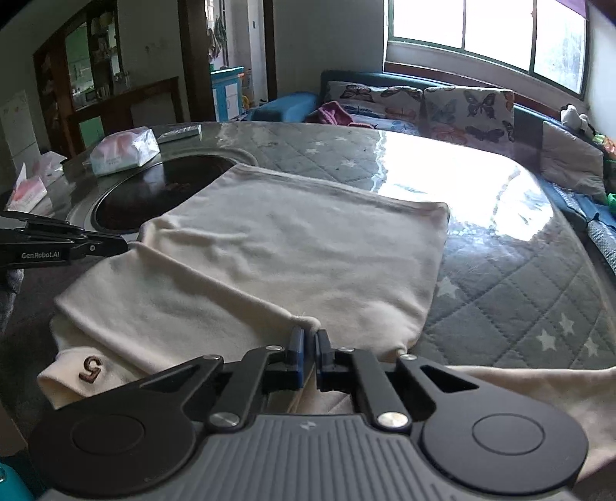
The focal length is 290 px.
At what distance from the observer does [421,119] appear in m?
1.508

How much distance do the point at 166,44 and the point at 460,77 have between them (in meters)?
2.462

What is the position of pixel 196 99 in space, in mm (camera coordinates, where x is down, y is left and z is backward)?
(-1474, 987, -2047)

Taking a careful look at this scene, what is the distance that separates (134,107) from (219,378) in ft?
10.039

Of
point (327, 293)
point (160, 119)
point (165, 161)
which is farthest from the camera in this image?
point (160, 119)

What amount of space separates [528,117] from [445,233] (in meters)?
1.942

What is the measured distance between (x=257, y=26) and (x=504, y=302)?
474.0 centimetres

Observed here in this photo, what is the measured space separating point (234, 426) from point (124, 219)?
36.0 cm

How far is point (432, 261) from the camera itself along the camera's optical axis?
0.226 metres

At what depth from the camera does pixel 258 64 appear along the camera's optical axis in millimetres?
3459

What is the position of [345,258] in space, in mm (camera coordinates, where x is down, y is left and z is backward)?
(-8, -30, -233)

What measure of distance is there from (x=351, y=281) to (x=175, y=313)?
13.3cm

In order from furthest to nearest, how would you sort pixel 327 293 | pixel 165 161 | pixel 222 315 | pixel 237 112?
pixel 237 112
pixel 165 161
pixel 327 293
pixel 222 315

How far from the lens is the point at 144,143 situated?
43.2 cm

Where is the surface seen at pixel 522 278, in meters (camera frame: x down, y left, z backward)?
(0.010, -0.206, -0.219)

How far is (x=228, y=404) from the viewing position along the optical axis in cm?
6.2

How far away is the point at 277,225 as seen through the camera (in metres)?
0.270

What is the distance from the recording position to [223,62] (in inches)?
120.29

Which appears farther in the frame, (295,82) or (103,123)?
(103,123)

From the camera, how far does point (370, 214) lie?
283mm

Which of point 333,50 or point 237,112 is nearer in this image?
point 333,50

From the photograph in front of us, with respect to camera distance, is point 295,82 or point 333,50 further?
point 295,82

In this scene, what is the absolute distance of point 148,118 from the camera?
2161 mm
